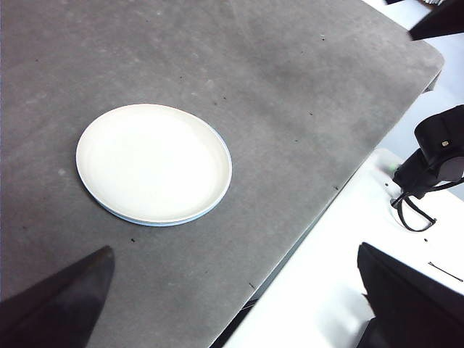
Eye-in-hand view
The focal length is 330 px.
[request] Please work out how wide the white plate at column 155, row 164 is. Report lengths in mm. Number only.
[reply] 211
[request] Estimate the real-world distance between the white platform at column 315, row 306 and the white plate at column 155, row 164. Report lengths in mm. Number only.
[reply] 287
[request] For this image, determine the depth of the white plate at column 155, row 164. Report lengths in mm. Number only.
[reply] 475
